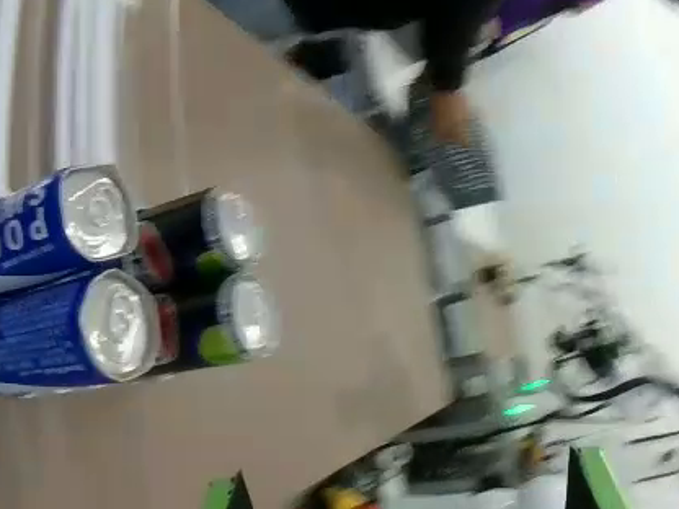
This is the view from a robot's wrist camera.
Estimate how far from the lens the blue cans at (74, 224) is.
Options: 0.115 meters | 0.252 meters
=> 0.252 meters
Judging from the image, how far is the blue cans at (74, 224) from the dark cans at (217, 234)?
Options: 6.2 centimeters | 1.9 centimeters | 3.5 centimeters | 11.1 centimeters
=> 11.1 centimeters
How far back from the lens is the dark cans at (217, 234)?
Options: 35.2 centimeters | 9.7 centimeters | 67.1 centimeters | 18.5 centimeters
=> 35.2 centimeters
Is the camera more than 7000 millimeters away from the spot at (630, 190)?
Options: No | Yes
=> No
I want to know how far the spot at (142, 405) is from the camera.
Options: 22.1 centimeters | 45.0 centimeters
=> 45.0 centimeters
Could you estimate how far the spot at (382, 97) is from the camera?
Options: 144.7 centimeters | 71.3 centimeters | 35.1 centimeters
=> 144.7 centimeters
